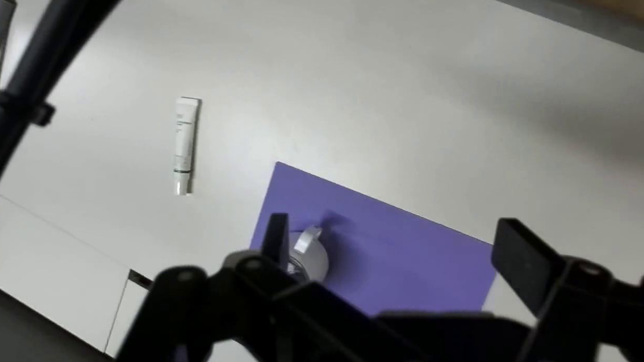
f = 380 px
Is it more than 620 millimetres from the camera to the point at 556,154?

No

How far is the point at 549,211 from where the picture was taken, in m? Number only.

0.471

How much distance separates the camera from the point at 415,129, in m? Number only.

0.495

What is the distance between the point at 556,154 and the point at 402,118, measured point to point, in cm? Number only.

18.7

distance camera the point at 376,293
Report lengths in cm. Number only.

53.3

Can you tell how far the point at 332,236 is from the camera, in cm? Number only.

53.8

